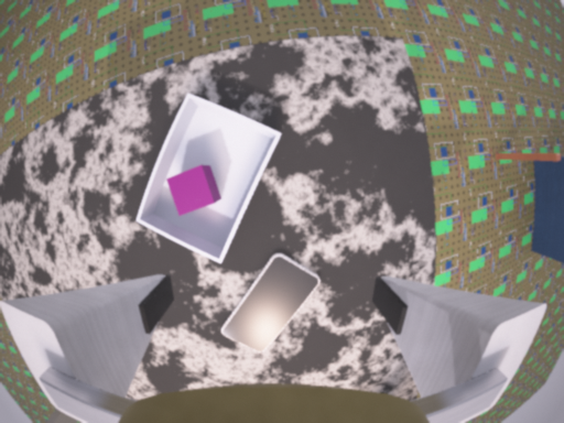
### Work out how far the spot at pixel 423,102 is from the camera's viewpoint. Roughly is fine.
1.01 meters

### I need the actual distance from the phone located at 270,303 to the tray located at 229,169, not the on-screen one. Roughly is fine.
0.18 meters

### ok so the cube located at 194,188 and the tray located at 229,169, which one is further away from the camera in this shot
The tray

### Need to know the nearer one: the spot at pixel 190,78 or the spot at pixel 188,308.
The spot at pixel 190,78

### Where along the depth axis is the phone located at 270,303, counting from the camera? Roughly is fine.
0.32 meters

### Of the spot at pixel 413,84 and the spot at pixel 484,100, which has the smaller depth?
The spot at pixel 413,84

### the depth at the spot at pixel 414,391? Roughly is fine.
0.39 meters

